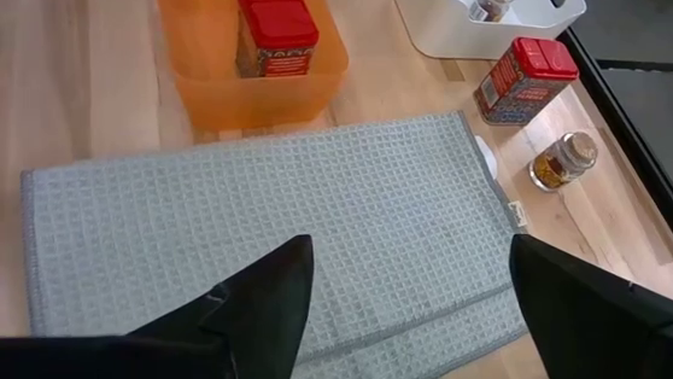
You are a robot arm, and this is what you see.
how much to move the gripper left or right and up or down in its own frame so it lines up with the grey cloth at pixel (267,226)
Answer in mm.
Move the gripper 97 mm left and 73 mm down.

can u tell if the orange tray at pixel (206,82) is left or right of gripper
The orange tray at pixel (206,82)? left.

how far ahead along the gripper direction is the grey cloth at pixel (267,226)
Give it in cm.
Roughly 16.6 cm.

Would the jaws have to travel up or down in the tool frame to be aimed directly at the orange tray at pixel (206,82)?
Move up.

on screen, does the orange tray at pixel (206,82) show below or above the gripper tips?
In the picture, the orange tray at pixel (206,82) is above the gripper tips.

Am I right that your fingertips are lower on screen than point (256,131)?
Yes.

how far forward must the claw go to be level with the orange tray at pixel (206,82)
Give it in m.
Approx. 0.172 m.

